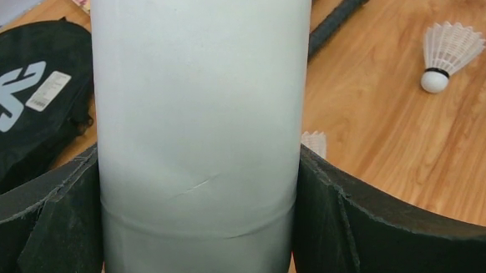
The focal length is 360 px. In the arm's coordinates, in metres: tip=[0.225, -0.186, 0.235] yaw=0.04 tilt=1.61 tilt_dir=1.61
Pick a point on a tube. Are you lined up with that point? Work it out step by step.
Tube: at (202, 65)
Spot straight below the gripper: (200, 144)
Gap right in the image ≈ 0.011 m
Gap up in the image ≈ -0.023 m, after correcting for the viewing angle (in raw pixels, the point is above the landing spot)
Image right, in the arm's axes = (cos(yaw), sin(yaw)) = (cos(0.04), sin(0.04)) = (0.999, 0.040)
Image up, in the arm's axes = (-sin(yaw), cos(yaw)) = (-0.040, 0.999)
Move = gap right * image right + gap up * image up = 0.011 * (0.999, 0.040) + (-0.023) * (-0.040, 0.999) = (0.012, -0.023) m
Goal = tip + move = (0.225, -0.186) + (0.012, -0.023) = (0.237, -0.209) m
Distance to move = sqrt(0.012^2 + (-0.023)^2) = 0.026 m
Lined up (within 0.02 m)? 0.026 >= 0.02, so no
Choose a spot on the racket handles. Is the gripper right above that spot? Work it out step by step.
Racket handles: at (336, 19)
Spot straight below the gripper: (200, 144)
Gap right in the image ≈ 0.154 m
Gap up in the image ≈ 0.324 m
Image right, in the arm's axes = (cos(yaw), sin(yaw)) = (cos(0.04), sin(0.04)) = (0.999, 0.040)
Image up, in the arm's axes = (-sin(yaw), cos(yaw)) = (-0.040, 0.999)
Move = gap right * image right + gap up * image up = 0.154 * (0.999, 0.040) + 0.324 * (-0.040, 0.999) = (0.141, 0.330) m
Goal = tip + move = (0.225, -0.186) + (0.141, 0.330) = (0.366, 0.144) m
Distance to move = sqrt(0.141^2 + 0.330^2) = 0.359 m
Lined up (within 0.02 m)? 0.359 >= 0.02, so no
